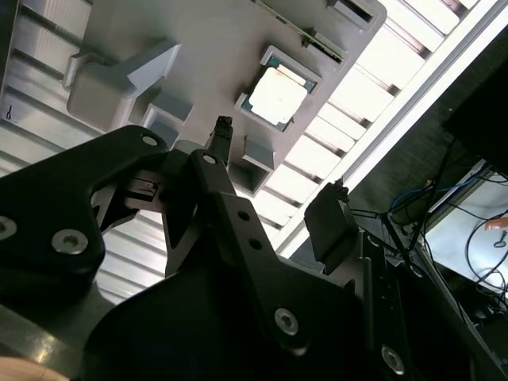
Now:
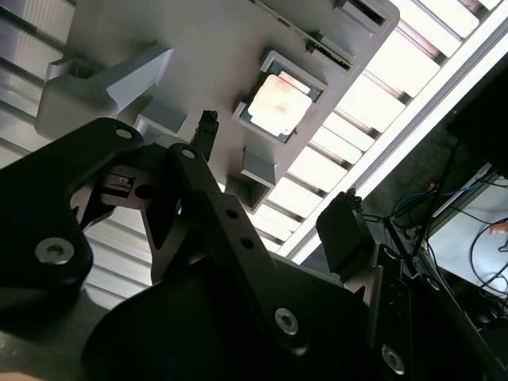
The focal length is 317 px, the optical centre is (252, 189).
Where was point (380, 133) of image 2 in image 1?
[371, 123]
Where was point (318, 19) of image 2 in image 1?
[313, 17]
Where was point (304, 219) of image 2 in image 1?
[301, 204]
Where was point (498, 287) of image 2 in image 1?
[494, 282]
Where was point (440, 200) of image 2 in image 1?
[436, 196]
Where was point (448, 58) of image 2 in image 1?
[432, 53]
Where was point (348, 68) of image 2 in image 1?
[339, 62]
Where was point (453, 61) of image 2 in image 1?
[437, 56]
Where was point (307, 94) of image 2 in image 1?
[303, 85]
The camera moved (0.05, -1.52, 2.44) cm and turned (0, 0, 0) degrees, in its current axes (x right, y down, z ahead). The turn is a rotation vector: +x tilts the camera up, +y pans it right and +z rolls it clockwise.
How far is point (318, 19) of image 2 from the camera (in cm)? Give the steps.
Same point in image 1: (313, 17)
Lens distortion: small
Corrected for the turn = (313, 17) rotated by (0, 0, 0) degrees = (313, 17)
Disparity in x = 313 - 318 = -5 px, too small to triangulate
Depth ≈ 24.1 cm
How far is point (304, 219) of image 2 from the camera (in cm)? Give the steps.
Same point in image 1: (301, 204)
Lens distortion: small
Corrected for the turn = (301, 204) rotated by (0, 0, 0) degrees = (301, 204)
Disparity in y = 204 - 219 = -15 px
Pixels from centre = 204 - 189 = 15 px
Depth = (focal length * move down - pixels from centre * move ahead) / disparity = (317 * (-1.52) - 15 * 2.44) / (-15) = (-481.84 - 36.6) / (-15) = -518.44 / (-15) = 34.6 cm
